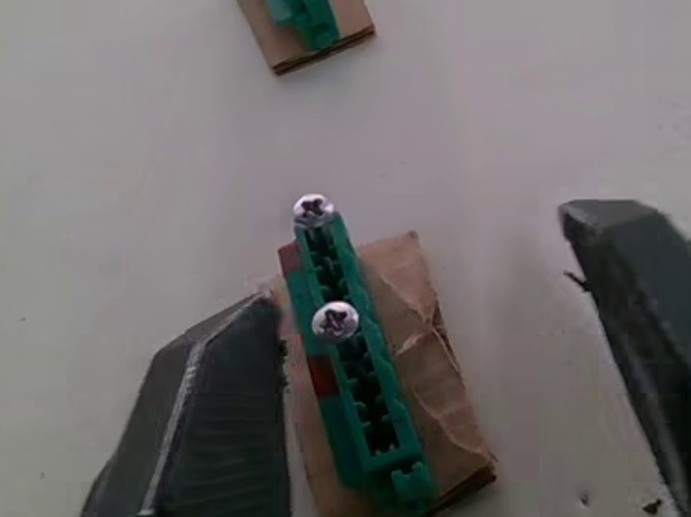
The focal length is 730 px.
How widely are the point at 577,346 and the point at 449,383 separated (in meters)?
0.022

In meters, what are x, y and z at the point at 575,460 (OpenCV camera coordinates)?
(0.032, 0.028, 0.100)

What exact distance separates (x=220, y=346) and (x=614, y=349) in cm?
5.2

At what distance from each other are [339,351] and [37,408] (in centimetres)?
4.8

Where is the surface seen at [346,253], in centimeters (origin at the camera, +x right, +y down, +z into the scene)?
(0.0, -0.1, 11.4)

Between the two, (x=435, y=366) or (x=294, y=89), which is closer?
(x=435, y=366)

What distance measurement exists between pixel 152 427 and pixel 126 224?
56 mm

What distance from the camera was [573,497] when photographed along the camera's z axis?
9.7 cm

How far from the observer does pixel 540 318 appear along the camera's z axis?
0.111 m

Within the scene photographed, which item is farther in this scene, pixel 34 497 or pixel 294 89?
pixel 294 89

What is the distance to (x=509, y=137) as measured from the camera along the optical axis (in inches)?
5.21

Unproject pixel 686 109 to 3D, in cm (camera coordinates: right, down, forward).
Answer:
(6.4, -2.8, 13.3)

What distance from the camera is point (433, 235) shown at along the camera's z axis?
0.120m

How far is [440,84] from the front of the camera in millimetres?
141

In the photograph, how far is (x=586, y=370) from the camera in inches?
4.18

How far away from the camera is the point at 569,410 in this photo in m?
0.103

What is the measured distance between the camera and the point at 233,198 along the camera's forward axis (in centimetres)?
12.7

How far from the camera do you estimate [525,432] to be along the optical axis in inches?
4.01

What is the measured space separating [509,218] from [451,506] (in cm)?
4.9

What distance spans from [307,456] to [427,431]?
0.017m

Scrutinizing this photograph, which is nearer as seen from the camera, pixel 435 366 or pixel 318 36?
pixel 435 366
